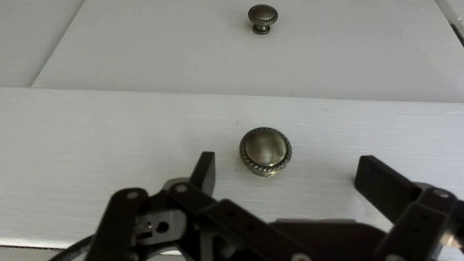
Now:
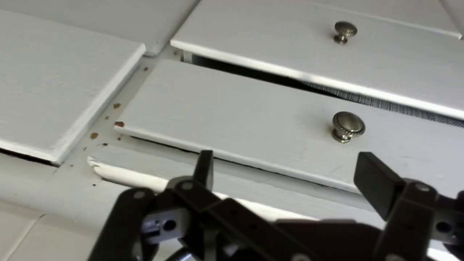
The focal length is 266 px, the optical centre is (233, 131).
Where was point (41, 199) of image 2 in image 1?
out of view
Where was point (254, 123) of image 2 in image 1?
hidden
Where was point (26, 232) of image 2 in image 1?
out of view
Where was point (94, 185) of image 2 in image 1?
out of view
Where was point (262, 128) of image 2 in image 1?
hidden
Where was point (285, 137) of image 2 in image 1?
hidden
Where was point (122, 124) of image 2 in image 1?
out of view
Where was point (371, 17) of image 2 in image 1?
out of view
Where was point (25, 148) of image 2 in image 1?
out of view
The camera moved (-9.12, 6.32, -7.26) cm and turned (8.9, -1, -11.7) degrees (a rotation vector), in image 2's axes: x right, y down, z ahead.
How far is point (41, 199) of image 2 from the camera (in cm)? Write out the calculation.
In image 1: out of view, so can't triangulate
Depth ≈ 20.2 cm
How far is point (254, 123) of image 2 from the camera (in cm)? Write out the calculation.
In image 1: hidden, so can't triangulate
Depth ≈ 24.9 cm
